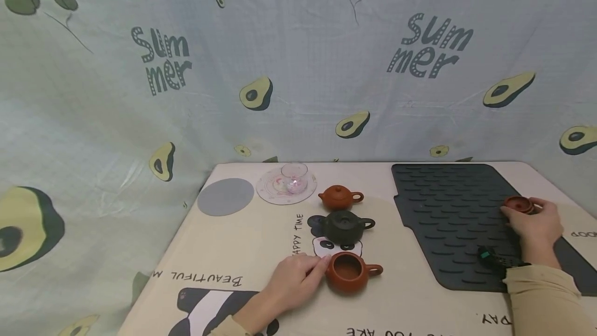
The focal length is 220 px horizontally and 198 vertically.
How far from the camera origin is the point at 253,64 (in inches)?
20.35

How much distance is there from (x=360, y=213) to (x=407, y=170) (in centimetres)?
24.6

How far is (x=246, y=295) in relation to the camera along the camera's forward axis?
0.428 m

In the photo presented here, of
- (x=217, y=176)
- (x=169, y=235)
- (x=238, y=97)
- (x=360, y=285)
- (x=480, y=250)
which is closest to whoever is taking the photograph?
(x=360, y=285)

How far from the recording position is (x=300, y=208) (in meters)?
0.585

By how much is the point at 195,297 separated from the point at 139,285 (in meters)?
0.117

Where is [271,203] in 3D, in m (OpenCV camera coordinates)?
(-0.080, 0.105, 0.605)

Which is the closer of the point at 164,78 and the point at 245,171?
the point at 164,78

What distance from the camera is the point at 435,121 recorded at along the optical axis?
2.036 ft

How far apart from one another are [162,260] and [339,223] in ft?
1.291

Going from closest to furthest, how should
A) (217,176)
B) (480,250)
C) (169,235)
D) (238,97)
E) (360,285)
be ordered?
(360,285) → (480,250) → (169,235) → (238,97) → (217,176)

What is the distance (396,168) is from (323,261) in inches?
16.97

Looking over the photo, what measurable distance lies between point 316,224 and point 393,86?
422 millimetres

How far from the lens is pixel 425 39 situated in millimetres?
485

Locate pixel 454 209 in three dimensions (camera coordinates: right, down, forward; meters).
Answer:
(0.385, 0.113, 0.559)

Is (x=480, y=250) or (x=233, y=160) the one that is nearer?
(x=480, y=250)

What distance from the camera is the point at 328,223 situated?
500 millimetres

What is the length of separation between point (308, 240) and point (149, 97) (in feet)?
1.515

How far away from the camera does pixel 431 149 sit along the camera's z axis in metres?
0.688

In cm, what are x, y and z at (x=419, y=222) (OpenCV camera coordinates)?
(28.2, 14.4, 53.3)

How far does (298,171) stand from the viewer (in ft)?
1.966

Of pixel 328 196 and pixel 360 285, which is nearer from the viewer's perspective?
pixel 360 285

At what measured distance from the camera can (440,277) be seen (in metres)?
0.433
